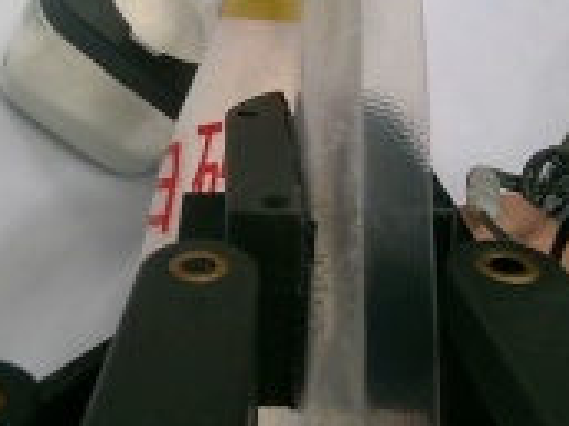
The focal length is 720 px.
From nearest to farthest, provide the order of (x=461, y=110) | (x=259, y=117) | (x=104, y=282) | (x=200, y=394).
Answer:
(x=200, y=394)
(x=259, y=117)
(x=104, y=282)
(x=461, y=110)

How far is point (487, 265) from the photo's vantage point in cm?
7.8

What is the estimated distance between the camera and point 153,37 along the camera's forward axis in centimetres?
21.4

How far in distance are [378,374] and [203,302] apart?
2.0cm

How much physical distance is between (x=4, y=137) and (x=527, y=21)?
1.050ft

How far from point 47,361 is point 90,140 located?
7.9 centimetres

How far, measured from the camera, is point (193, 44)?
0.732 ft

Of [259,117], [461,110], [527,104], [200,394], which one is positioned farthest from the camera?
[527,104]

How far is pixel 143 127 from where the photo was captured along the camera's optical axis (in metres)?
0.238

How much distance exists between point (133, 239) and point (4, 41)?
9.1 cm

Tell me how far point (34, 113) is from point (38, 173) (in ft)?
0.073

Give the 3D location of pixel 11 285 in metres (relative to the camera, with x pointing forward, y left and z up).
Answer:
(0.246, 0.095, -0.025)

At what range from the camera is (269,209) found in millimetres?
82

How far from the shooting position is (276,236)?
0.083m

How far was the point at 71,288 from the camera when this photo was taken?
25.8 centimetres

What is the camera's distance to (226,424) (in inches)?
2.19

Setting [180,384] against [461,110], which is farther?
[461,110]

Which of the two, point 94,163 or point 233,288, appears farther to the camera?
point 94,163

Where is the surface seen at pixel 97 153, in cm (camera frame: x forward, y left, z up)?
(26.0, 6.9, 2.2)

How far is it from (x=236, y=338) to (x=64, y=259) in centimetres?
20.8

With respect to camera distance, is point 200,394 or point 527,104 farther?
point 527,104

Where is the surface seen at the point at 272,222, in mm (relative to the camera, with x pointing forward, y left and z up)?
(82, 1, -1)

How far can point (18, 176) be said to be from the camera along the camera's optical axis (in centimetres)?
25.4
